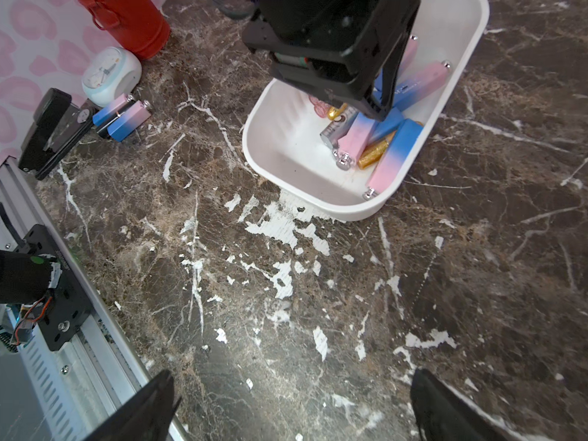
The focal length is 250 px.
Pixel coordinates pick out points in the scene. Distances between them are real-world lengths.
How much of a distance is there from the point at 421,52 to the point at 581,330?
0.959ft

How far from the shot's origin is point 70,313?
0.327 m

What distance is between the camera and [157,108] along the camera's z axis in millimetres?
407

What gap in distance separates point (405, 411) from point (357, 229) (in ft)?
0.504

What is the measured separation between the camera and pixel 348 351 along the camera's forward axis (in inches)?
9.23

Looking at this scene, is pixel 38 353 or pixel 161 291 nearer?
pixel 161 291

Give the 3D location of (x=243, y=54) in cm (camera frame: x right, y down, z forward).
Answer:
(-7.9, -24.2, 38.7)

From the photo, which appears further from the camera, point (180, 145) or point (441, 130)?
point (180, 145)

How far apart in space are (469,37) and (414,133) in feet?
0.335

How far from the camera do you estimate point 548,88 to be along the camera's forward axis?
0.250 m

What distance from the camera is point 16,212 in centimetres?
43.9

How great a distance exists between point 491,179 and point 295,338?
0.790ft

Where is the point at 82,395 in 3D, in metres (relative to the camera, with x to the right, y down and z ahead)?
(-0.256, 0.198, 0.296)

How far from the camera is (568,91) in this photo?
0.244 m

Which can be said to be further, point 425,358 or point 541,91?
point 541,91

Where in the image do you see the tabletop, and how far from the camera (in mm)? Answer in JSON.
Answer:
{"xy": [323, 305], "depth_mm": 252}

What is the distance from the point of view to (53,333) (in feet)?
1.068

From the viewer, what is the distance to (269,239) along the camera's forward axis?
288 millimetres
